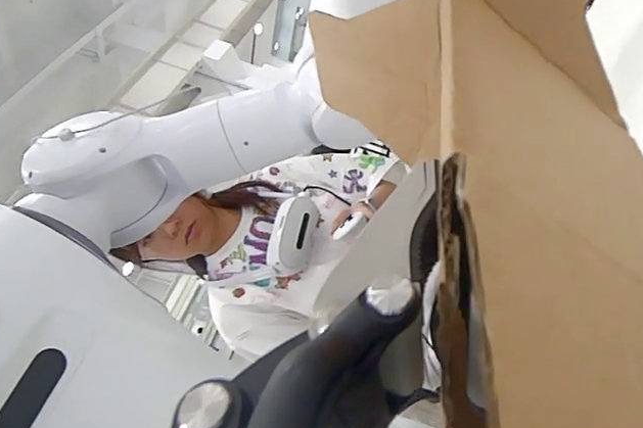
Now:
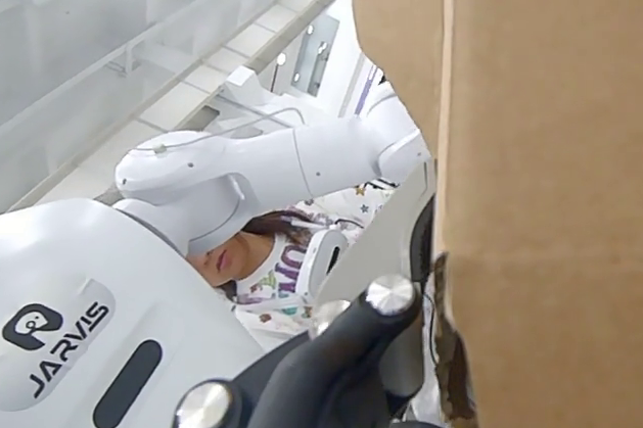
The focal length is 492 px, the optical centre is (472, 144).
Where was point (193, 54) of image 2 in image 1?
[166, 32]
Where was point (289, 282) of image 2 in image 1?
[259, 254]
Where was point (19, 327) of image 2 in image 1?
out of view
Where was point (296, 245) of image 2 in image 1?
[265, 216]
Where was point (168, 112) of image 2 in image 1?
[147, 94]
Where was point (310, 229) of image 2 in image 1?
[278, 198]
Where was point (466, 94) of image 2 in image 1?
moved
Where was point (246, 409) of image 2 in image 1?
on the gripper
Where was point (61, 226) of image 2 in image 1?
out of view
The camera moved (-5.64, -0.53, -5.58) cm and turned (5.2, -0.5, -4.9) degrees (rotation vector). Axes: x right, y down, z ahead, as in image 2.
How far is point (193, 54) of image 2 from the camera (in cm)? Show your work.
Same point in image 1: (166, 32)
Lens distortion: too large to triangulate
Estimated depth ≈ 565.0 cm
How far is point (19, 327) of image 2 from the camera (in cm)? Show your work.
Same point in image 1: out of view, so can't triangulate
Estimated depth ≈ 31.0 cm
